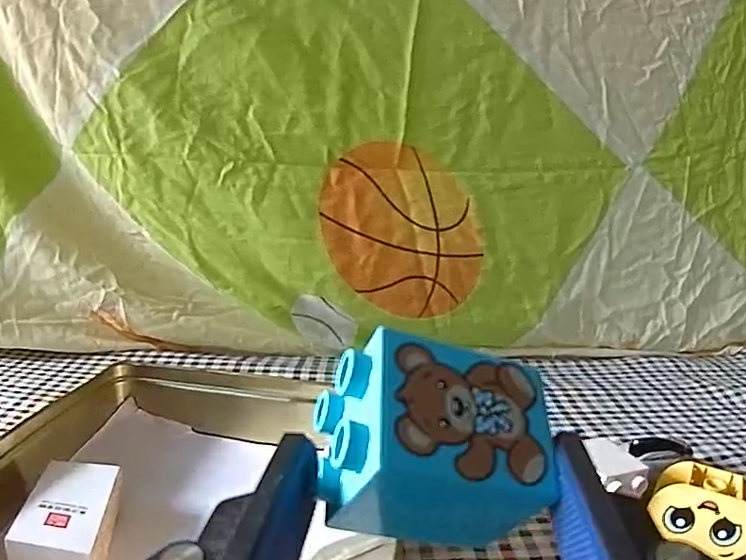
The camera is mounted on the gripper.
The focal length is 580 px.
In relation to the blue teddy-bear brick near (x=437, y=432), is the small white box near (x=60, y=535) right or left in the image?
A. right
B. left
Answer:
B
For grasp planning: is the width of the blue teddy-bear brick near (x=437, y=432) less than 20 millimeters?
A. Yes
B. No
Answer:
B
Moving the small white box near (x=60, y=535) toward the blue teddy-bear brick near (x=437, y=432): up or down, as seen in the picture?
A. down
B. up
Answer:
B
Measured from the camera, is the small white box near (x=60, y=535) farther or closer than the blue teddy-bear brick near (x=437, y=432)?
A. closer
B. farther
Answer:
B
